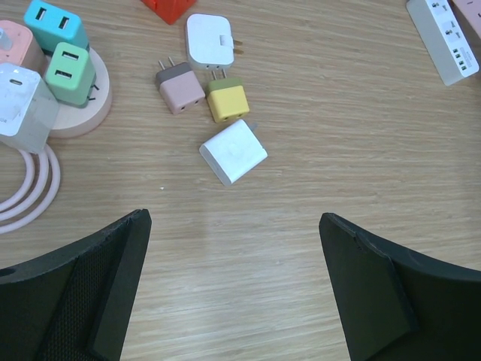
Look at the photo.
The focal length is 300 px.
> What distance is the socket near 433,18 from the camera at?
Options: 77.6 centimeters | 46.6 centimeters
46.6 centimeters
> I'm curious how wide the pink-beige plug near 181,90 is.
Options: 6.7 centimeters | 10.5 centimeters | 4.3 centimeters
4.3 centimeters
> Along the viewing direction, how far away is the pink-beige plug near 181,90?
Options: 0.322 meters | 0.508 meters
0.322 meters
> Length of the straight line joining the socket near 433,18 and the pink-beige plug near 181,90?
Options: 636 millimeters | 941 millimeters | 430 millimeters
430 millimeters
